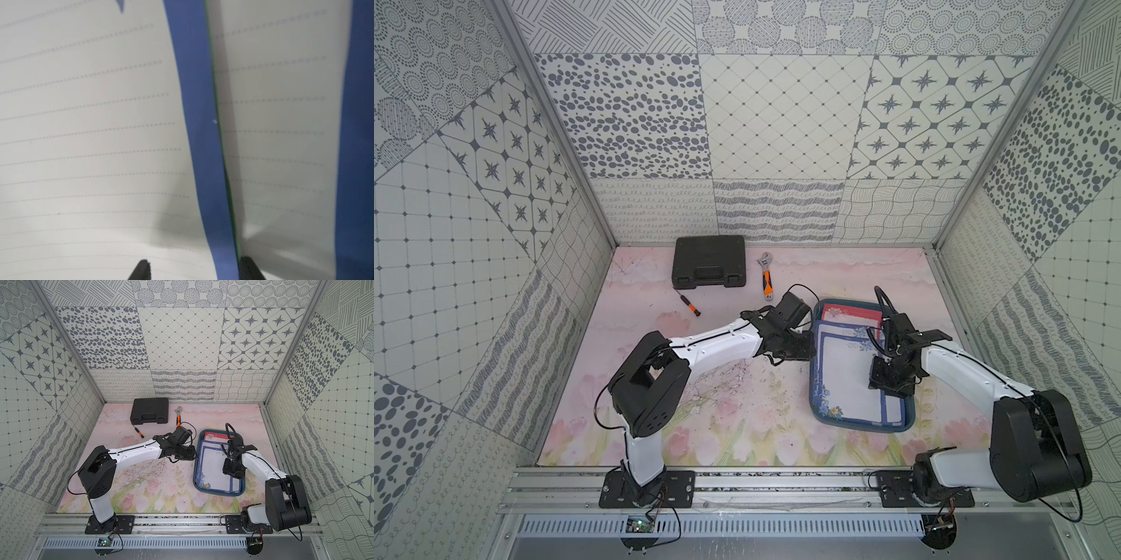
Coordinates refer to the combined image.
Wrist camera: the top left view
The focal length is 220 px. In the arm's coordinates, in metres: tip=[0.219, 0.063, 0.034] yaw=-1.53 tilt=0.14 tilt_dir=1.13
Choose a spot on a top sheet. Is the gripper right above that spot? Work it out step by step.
Top sheet: pixel (34, 124)
Where the gripper would land: (196, 253)
Error right in the image ≈ -0.065 m
Error up in the image ≈ 0.057 m
Image right, in the arm's axes = (cos(yaw), sin(yaw)) = (cos(-1.53), sin(-1.53)) = (0.041, -0.999)
Image up, in the arm's axes = (-sin(yaw), cos(yaw)) = (0.999, 0.041)
Move = error right × image right + error up × image up = -0.065 × (0.041, -0.999) + 0.057 × (0.999, 0.041) = (0.054, 0.067) m
Target = tip + move = (0.219, 0.063) + (0.054, 0.067) = (0.273, 0.130) m
Length of the move = √(0.054² + 0.067²) = 0.086 m
Lined up (within 0.02 m)? 0.086 ≥ 0.02, so no
